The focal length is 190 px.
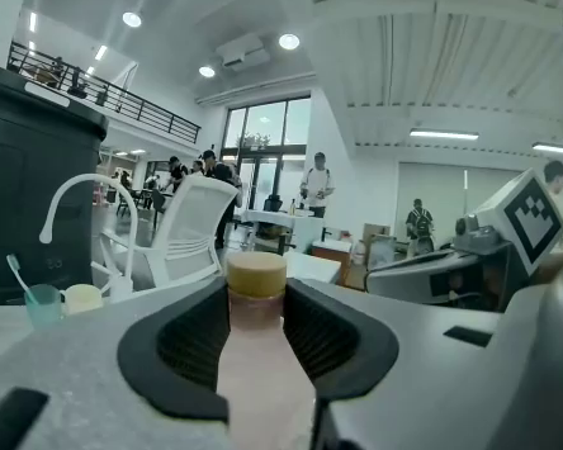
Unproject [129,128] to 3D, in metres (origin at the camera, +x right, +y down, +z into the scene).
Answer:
(-4.177, -2.521, 3.821)

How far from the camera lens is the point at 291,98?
16.872ft

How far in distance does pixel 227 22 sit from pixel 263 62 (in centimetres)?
164.9

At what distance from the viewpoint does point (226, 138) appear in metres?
5.97

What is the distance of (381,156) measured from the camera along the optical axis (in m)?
4.31

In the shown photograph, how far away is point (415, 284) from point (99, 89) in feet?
21.32

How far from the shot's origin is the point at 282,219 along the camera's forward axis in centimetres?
187.8

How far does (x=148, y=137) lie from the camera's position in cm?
439.3

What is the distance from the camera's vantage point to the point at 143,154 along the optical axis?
15.378 feet

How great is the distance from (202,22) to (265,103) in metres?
3.17

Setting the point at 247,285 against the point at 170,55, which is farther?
the point at 170,55

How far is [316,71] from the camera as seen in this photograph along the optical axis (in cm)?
169.3

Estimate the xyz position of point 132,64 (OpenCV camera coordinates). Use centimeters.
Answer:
(-417.1, -441.1, 315.9)

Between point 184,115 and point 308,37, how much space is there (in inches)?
226.22

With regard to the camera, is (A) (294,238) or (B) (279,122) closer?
(A) (294,238)

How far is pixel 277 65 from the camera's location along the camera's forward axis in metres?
4.35

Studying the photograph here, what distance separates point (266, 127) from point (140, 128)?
391.3 centimetres

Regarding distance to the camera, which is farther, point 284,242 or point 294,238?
point 294,238

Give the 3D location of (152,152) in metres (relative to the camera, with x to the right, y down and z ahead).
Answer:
(-4.072, -2.173, 4.907)

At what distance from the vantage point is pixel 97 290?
0.31 metres

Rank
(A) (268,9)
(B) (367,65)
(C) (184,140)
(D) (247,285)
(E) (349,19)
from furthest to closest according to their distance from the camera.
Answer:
1. (C) (184,140)
2. (A) (268,9)
3. (B) (367,65)
4. (E) (349,19)
5. (D) (247,285)

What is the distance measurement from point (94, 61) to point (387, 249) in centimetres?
865.6

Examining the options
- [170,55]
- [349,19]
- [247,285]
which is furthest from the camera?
[170,55]
